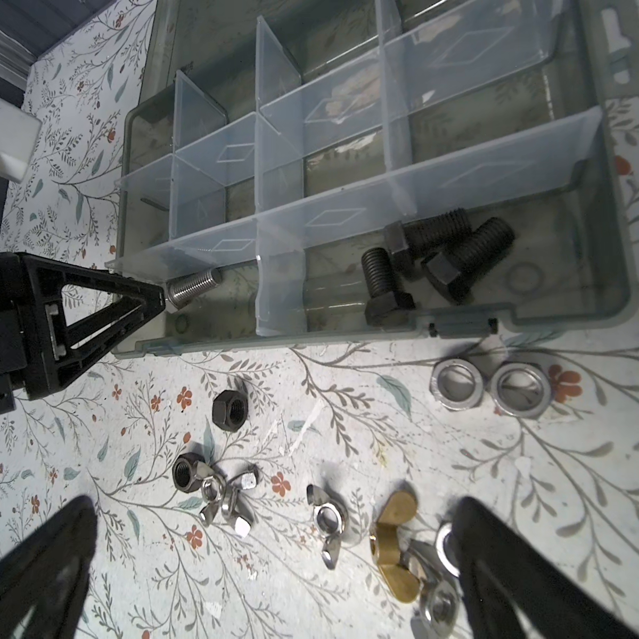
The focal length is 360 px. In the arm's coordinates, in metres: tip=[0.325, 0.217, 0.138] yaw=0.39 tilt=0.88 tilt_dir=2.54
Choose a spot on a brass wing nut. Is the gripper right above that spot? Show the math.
Brass wing nut: pixel (393, 545)
Where the gripper would land: (399, 455)
Error right in the image ≈ -0.003 m
Error up in the image ≈ -0.039 m
Image right, in the arm's axes = (cos(yaw), sin(yaw)) = (cos(0.39), sin(0.39)) = (0.925, 0.380)
Image up, in the arm's axes = (-sin(yaw), cos(yaw)) = (-0.380, 0.925)
Move = error right × image right + error up × image up = -0.003 × (0.925, 0.380) + (-0.039) × (-0.380, 0.925) = (0.012, -0.037) m
Goal = tip + move = (0.325, 0.217) + (0.012, -0.037) = (0.337, 0.180) m
Distance to move = √(0.012² + (-0.037)²) = 0.039 m
Lined up (within 0.02 m)? 0.039 ≥ 0.02, so no
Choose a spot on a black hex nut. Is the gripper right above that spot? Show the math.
Black hex nut: pixel (230, 406)
Where the gripper would land: (399, 455)
Error right in the image ≈ -0.105 m
Error up in the image ≈ 0.025 m
Image right, in the arm's axes = (cos(yaw), sin(yaw)) = (cos(0.39), sin(0.39)) = (0.925, 0.380)
Image up, in the arm's axes = (-sin(yaw), cos(yaw)) = (-0.380, 0.925)
Move = error right × image right + error up × image up = -0.105 × (0.925, 0.380) + 0.025 × (-0.380, 0.925) = (-0.107, -0.017) m
Goal = tip + move = (0.325, 0.217) + (-0.107, -0.017) = (0.218, 0.200) m
Distance to move = √((-0.107)² + (-0.017)²) = 0.108 m
Lined up (within 0.02 m)? 0.108 ≥ 0.02, so no
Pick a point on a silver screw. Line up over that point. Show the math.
Silver screw: pixel (194, 288)
Where the gripper would land: (399, 455)
Error right in the image ≈ -0.143 m
Error up in the image ≈ 0.109 m
Image right, in the arm's axes = (cos(yaw), sin(yaw)) = (cos(0.39), sin(0.39)) = (0.925, 0.380)
Image up, in the arm's axes = (-sin(yaw), cos(yaw)) = (-0.380, 0.925)
Move = error right × image right + error up × image up = -0.143 × (0.925, 0.380) + 0.109 × (-0.380, 0.925) = (-0.174, 0.046) m
Goal = tip + move = (0.325, 0.217) + (-0.174, 0.046) = (0.151, 0.263) m
Distance to move = √((-0.174)² + 0.046²) = 0.180 m
Already lined up (within 0.02 m)? 0.180 ≥ 0.02, so no
